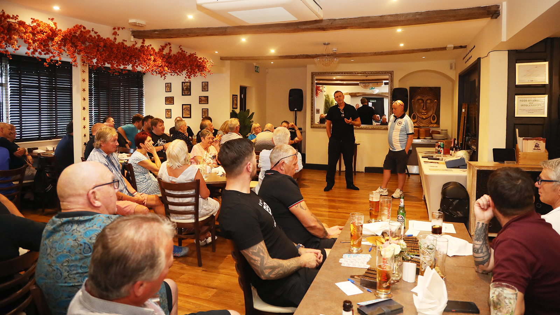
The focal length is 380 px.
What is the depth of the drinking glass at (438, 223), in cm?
239.6
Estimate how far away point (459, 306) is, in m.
1.53
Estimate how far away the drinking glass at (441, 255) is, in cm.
184.8
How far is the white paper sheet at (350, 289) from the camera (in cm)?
172.9
